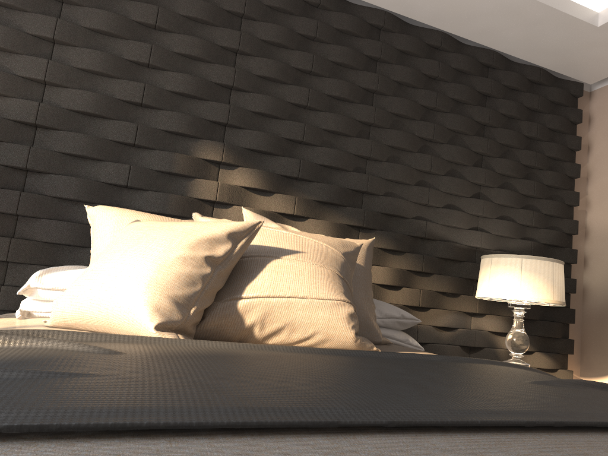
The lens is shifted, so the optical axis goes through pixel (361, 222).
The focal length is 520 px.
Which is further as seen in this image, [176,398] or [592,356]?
[592,356]

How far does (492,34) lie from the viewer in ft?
10.6

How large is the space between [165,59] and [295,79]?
25.9 inches

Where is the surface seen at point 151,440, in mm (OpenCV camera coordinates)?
(-239, 249, 595)

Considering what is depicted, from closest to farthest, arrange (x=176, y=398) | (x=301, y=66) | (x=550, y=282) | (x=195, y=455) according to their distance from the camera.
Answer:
1. (x=195, y=455)
2. (x=176, y=398)
3. (x=550, y=282)
4. (x=301, y=66)

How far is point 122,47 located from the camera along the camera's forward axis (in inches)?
96.9

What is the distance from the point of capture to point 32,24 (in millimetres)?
2305

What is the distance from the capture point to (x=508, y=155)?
341 cm

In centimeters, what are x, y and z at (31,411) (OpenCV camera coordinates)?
(-37, 21, 59)

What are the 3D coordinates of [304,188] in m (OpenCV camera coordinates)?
(-0.30, -0.18, 2.79)

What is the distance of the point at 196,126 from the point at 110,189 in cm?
49

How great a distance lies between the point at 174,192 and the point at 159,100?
1.45 ft

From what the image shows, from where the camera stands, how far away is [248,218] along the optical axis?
7.11 ft

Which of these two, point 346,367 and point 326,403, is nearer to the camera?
point 326,403

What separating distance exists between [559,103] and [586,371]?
1.83 m

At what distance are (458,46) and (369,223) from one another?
1.34m

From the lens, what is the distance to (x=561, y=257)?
3492mm

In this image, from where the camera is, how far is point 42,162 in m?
2.26

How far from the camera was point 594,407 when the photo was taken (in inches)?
39.1

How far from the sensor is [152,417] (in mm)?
615

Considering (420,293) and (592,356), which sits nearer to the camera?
(420,293)

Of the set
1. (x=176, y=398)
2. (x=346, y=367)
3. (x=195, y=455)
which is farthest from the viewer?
(x=346, y=367)

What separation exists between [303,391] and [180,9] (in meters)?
2.36
